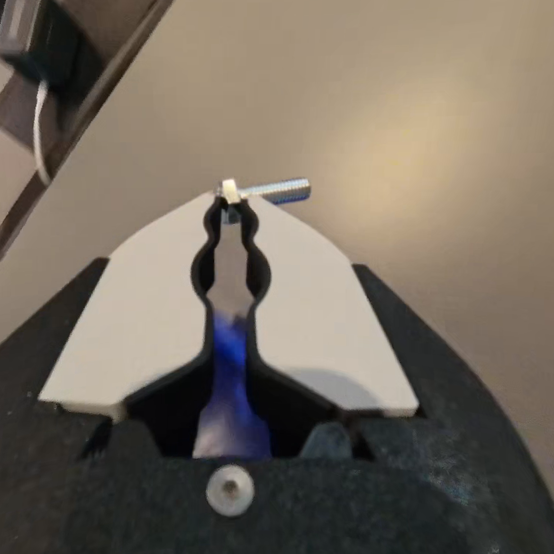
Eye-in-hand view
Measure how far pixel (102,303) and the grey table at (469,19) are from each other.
381 millimeters

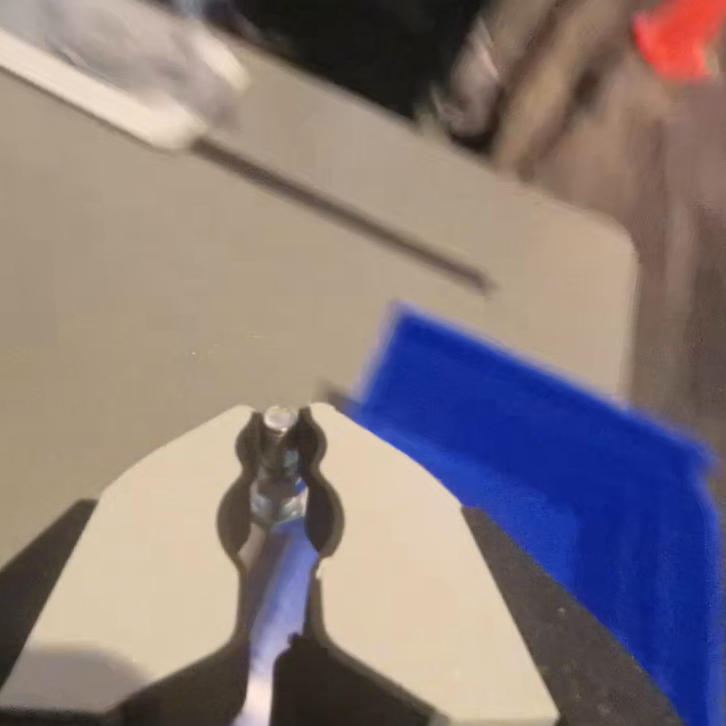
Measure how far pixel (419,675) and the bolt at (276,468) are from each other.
76 millimeters

